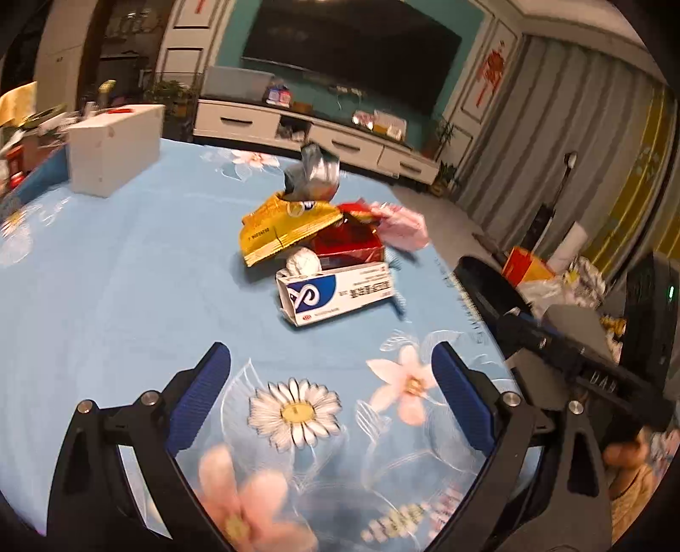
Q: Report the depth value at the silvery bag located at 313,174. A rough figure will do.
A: Approximately 26 cm.
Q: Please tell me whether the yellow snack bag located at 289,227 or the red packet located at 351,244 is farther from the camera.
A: The red packet.
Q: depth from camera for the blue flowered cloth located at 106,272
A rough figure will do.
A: Approximately 20 cm.
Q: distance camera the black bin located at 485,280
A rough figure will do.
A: Approximately 52 cm.
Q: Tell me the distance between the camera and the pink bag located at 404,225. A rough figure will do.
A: Approximately 38 cm.
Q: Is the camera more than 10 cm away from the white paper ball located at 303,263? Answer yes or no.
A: Yes.
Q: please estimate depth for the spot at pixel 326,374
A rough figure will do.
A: Approximately 22 cm.
